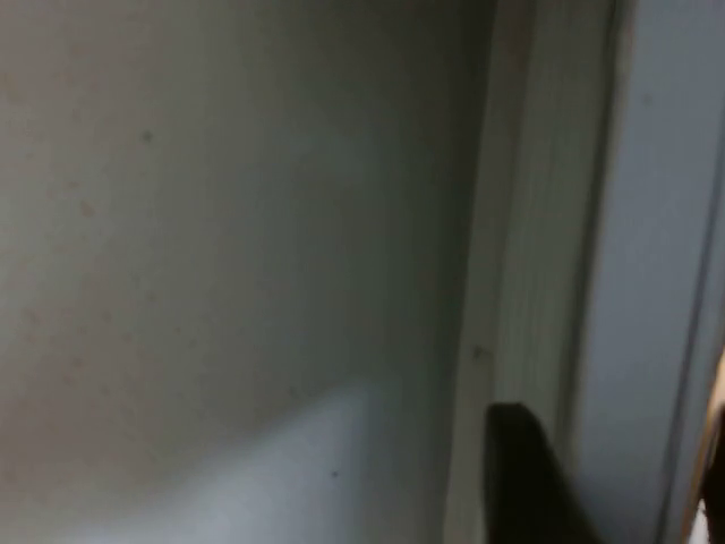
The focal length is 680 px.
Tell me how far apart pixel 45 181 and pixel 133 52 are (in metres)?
0.022

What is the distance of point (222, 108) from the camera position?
10.8 cm

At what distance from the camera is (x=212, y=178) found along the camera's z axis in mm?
108

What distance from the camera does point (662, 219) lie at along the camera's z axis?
8.9cm

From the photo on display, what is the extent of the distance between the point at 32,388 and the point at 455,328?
9.6cm

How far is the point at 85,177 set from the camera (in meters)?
0.090

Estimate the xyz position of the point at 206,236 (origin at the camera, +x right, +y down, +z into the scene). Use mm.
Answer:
(-24, -7, 109)

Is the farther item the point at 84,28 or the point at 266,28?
the point at 266,28

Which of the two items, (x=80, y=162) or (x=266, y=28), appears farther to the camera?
(x=266, y=28)

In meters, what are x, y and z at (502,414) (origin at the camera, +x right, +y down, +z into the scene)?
(0.022, 0.021, 0.107)

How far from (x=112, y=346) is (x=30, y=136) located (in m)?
0.030

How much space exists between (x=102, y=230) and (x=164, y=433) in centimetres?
3.3

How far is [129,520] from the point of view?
0.102 metres

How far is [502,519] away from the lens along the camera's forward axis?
0.076 metres

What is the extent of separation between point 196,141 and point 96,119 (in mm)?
18

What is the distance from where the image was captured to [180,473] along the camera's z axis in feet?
0.360

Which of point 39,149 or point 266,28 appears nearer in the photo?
point 39,149

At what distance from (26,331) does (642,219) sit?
0.260 feet

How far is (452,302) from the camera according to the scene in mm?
159

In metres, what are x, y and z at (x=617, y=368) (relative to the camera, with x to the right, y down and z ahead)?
(0.035, 0.012, 0.094)

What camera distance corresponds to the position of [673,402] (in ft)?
0.308
